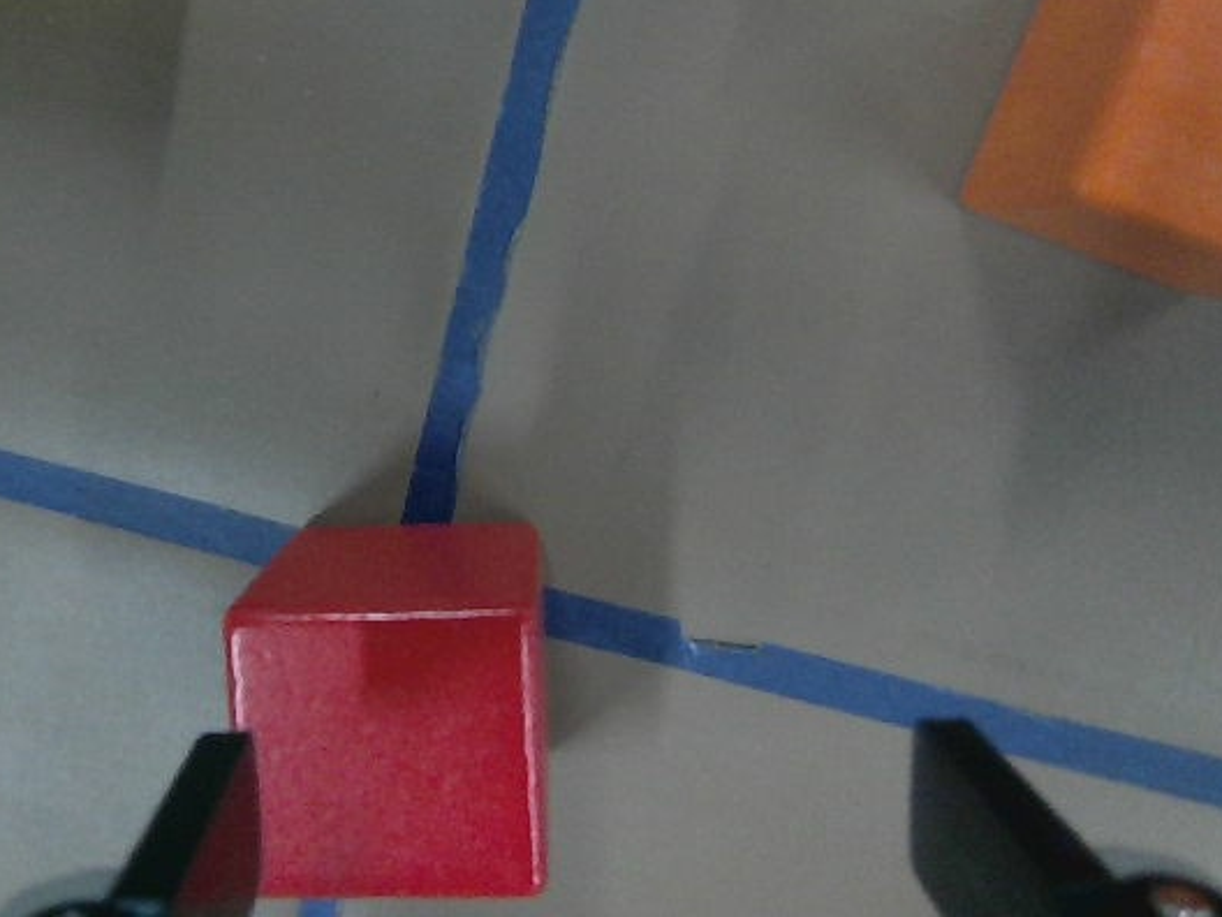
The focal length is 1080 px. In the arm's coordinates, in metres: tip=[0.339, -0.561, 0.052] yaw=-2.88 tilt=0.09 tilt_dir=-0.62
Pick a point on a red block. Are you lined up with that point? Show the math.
Red block: at (389, 735)
Where the gripper would land: (574, 638)
Offset right in the image ≈ -0.029 m
Offset up in the image ≈ 0.000 m
Image right, in the arm's axes = (cos(yaw), sin(yaw)) = (cos(-2.88), sin(-2.88)) = (-0.966, -0.259)
Image up, in the arm's axes = (-sin(yaw), cos(yaw)) = (0.259, -0.966)
Move = offset right · image right + offset up · image up = -0.029 · (-0.966, -0.259) + 0.000 · (0.259, -0.966) = (0.028, 0.008) m
New position = tip + move = (0.339, -0.561) + (0.028, 0.008) = (0.367, -0.553) m
Length of the move = √(0.028² + 0.008²) = 0.029 m
Lined up (within 0.02 m)? 0.029 ≥ 0.02, so no
